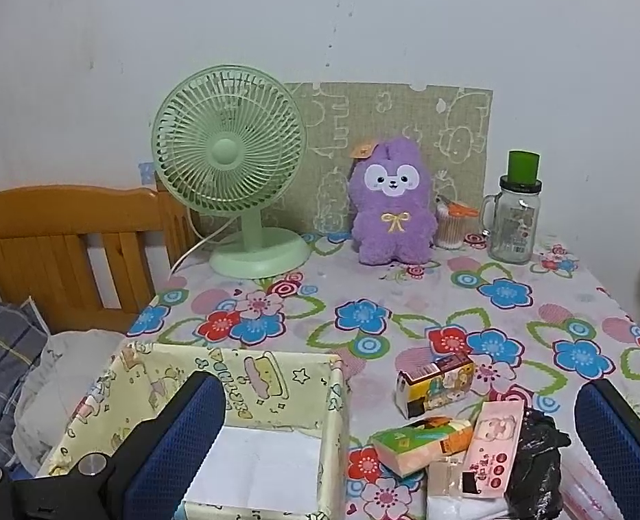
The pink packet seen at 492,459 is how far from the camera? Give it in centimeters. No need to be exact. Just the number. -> 28
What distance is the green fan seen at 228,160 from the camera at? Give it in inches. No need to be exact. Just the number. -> 21
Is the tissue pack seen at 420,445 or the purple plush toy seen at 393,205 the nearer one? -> tissue pack
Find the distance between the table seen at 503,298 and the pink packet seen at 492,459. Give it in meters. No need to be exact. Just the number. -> 0.33
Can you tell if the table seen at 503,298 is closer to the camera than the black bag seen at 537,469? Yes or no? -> no
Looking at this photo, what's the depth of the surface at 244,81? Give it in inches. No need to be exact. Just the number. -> 20
